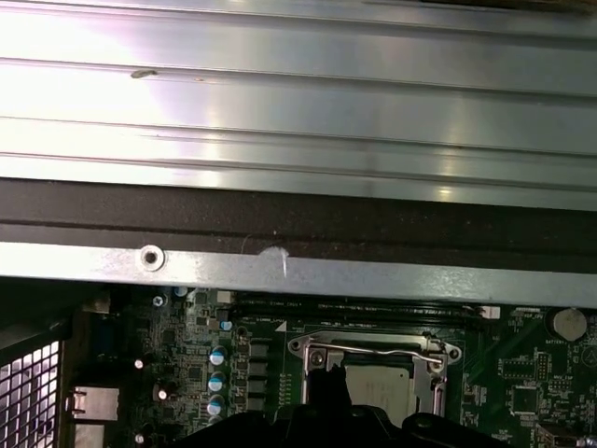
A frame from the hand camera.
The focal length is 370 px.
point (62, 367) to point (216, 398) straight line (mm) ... 82
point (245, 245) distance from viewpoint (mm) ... 69
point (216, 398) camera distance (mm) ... 213
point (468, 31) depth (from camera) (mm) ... 245
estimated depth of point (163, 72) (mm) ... 248
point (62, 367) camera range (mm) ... 180
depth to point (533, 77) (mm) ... 246
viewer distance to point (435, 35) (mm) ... 245
